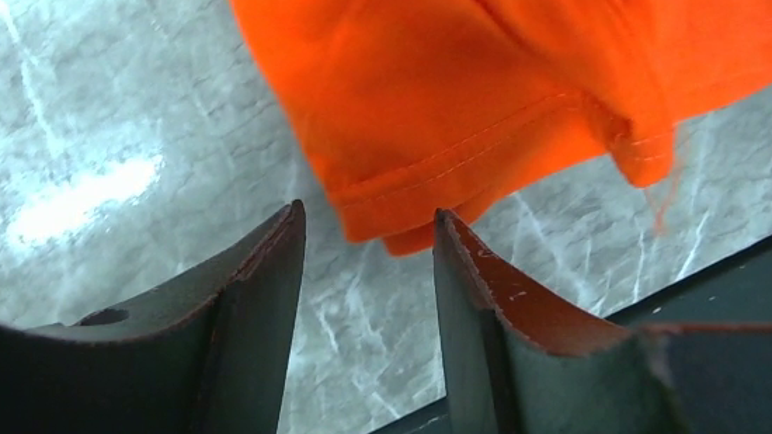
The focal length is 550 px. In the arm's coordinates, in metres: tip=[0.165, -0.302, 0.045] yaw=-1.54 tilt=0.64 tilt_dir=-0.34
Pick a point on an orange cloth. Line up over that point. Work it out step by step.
Orange cloth: at (483, 3)
Where the gripper would land: (353, 193)
Error right in the image ≈ 0.036 m
Error up in the image ≈ 0.056 m
Image right, in the arm's axes = (cos(yaw), sin(yaw)) = (cos(-1.54), sin(-1.54)) = (0.031, -1.000)
Image up, in the arm's axes = (-sin(yaw), cos(yaw)) = (1.000, 0.031)
Move = error right * image right + error up * image up = 0.036 * (0.031, -1.000) + 0.056 * (1.000, 0.031) = (0.057, -0.034) m
Target = tip + move = (0.165, -0.302) + (0.057, -0.034) = (0.222, -0.336) m
Length of the move = sqrt(0.057^2 + (-0.034)^2) = 0.066 m
Already lined up (within 0.02 m)? 0.066 >= 0.02, so no
